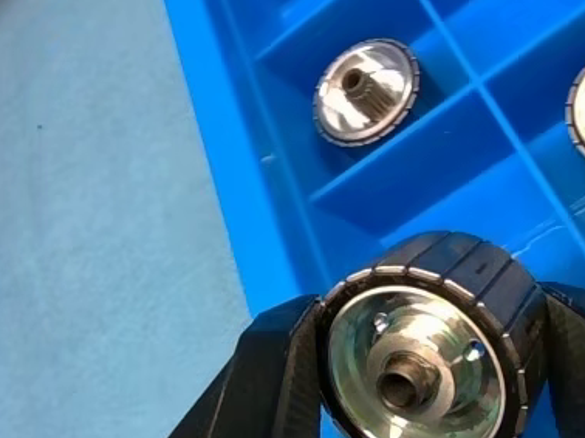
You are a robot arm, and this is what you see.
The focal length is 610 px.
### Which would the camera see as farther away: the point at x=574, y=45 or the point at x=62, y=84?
point at x=62, y=84

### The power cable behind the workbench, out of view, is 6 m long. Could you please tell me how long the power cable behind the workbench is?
The power cable is 6 m long.

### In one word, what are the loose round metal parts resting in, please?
Tray

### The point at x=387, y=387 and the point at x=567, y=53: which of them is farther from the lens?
point at x=567, y=53

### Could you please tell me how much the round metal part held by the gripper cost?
I can't tell what it cost from the photo.

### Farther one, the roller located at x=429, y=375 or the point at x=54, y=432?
point at x=54, y=432

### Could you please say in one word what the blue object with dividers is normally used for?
Organizing

